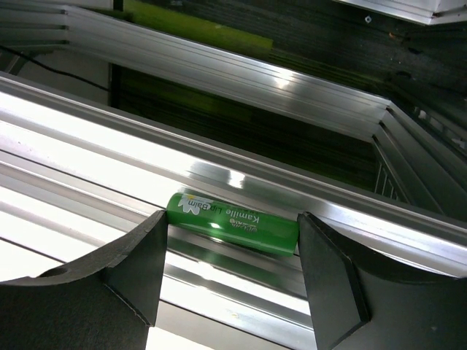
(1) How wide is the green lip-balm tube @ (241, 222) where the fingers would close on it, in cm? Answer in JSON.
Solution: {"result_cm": 1.8}
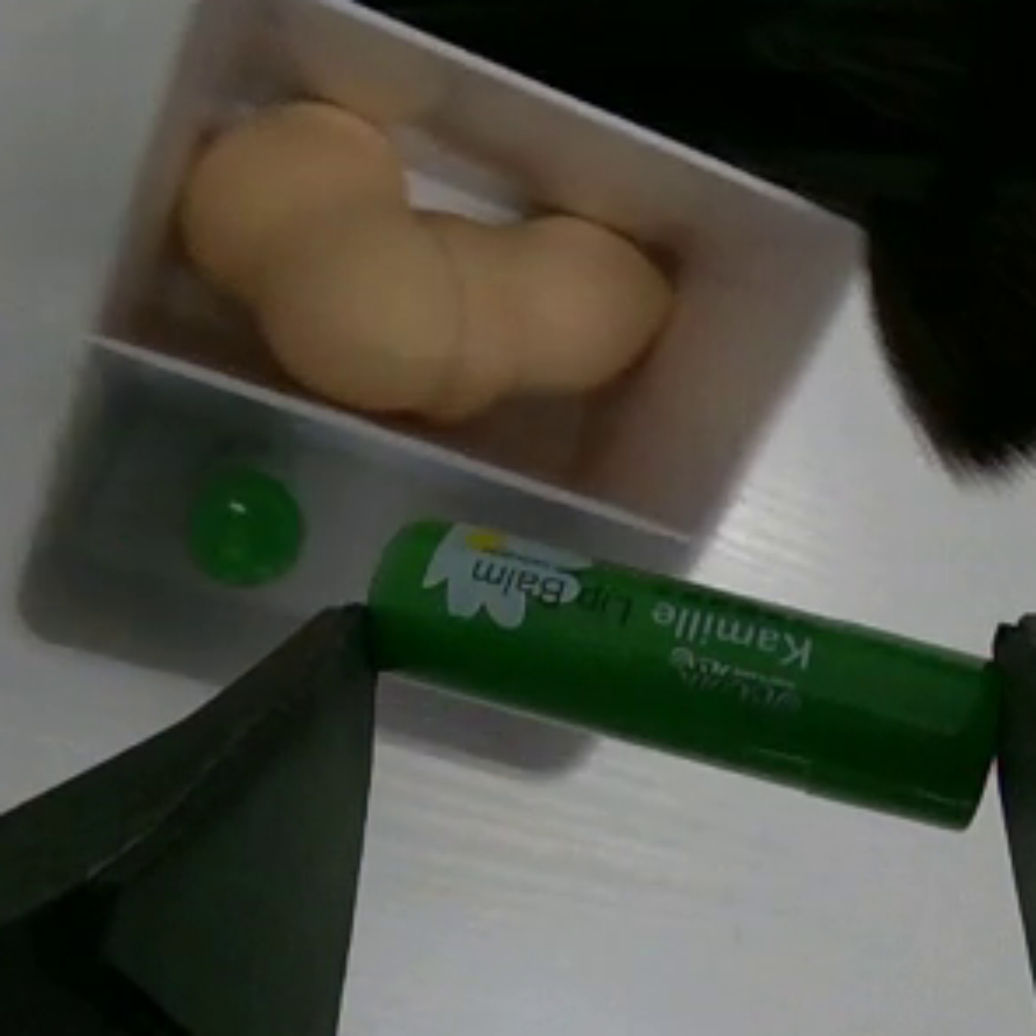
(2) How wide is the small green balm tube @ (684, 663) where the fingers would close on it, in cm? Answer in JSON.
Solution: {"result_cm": 1.7}
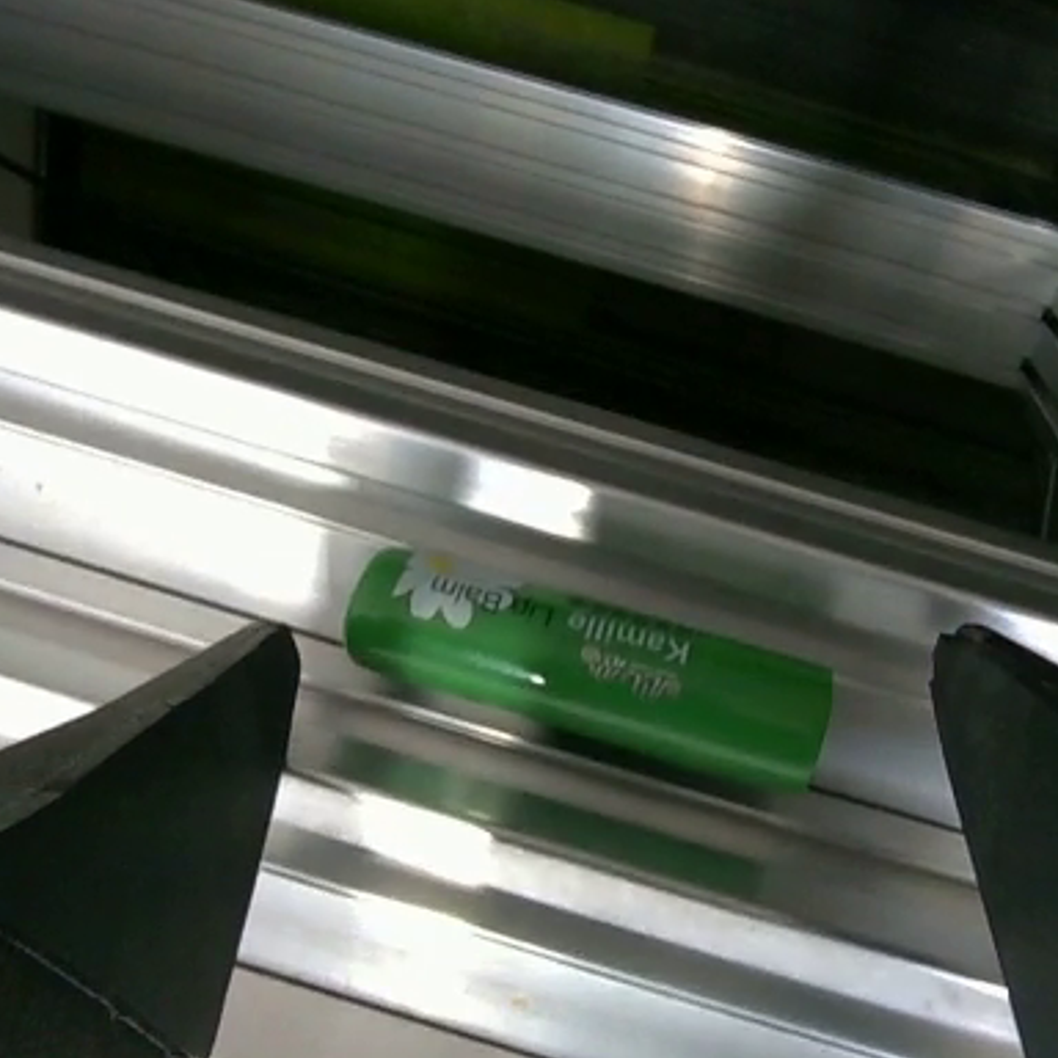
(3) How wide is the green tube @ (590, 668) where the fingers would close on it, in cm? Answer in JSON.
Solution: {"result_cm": 1.8}
